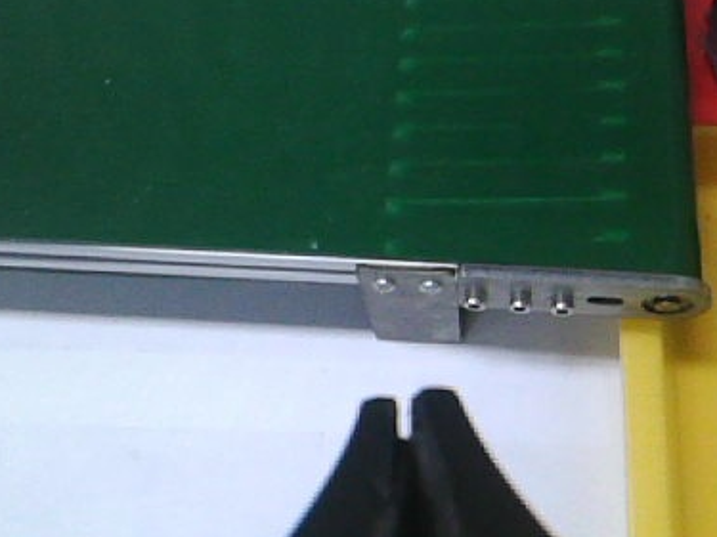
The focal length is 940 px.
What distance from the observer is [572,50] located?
1.101 feet

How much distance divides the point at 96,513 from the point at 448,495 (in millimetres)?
298

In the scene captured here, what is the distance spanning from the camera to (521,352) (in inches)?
14.35

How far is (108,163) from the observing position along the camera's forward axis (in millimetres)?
336

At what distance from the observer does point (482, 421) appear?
355 millimetres

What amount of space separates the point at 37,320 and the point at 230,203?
11.9cm

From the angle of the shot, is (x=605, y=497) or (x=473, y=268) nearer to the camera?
(x=473, y=268)

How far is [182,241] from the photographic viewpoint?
1.051 ft

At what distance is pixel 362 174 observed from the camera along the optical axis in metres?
0.32

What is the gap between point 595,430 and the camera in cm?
34.9

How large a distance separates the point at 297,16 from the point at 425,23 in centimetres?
4.9

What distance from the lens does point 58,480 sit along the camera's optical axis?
36.5cm

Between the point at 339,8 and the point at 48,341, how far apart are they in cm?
17.7

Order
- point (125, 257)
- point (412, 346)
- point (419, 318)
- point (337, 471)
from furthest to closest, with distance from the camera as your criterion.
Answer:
point (412, 346), point (419, 318), point (125, 257), point (337, 471)

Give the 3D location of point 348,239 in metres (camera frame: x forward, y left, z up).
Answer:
(0.314, 0.003, 0.010)

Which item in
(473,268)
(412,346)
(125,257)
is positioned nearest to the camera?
(473,268)

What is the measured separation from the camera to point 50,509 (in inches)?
14.23

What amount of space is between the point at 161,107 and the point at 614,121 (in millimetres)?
162

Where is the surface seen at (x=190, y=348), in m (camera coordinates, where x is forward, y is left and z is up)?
(0.381, 0.067, -0.032)

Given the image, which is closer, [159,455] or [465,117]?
[465,117]

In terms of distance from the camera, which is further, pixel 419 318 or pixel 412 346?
pixel 412 346

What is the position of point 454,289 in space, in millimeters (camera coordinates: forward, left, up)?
(312, -32, -7)

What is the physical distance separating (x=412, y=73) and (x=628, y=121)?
0.08 m
